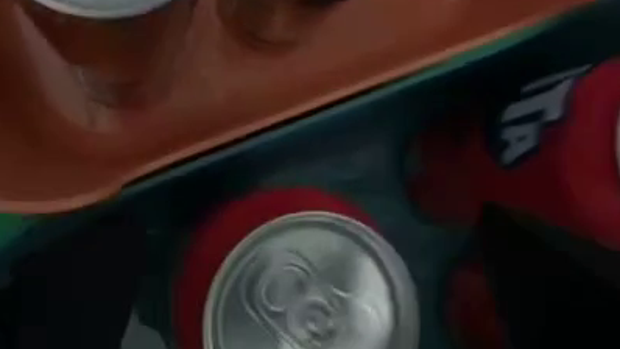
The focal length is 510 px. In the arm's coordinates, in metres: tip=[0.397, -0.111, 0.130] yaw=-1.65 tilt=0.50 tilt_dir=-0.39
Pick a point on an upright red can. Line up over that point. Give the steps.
Upright red can: at (292, 304)
Where the gripper would land: (279, 215)
Error right in the image ≈ 0.004 m
Error up in the image ≈ -0.023 m
Image right, in the arm's axes = (cos(yaw), sin(yaw)) = (cos(-1.65), sin(-1.65)) = (-0.079, -0.997)
Image up, in the arm's axes = (-sin(yaw), cos(yaw)) = (0.997, -0.079)
Move = error right × image right + error up × image up = 0.004 × (-0.079, -0.997) + (-0.023) × (0.997, -0.079) = (-0.023, -0.002) m
New position = tip + move = (0.397, -0.111) + (-0.023, -0.002) = (0.374, -0.113) m
Distance to move = √((-0.023)² + (-0.002)²) = 0.023 m
Lined up to begin with (within 0.02 m)? 0.023 ≥ 0.02, so no
